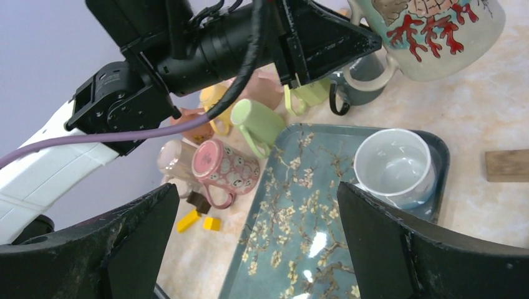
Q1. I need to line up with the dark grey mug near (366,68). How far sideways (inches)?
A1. 6.4 in to the right

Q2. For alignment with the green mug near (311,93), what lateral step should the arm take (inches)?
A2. 3.8 in to the right

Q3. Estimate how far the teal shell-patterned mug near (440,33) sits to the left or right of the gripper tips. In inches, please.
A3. 6.1 in to the right

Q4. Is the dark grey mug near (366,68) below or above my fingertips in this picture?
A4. above

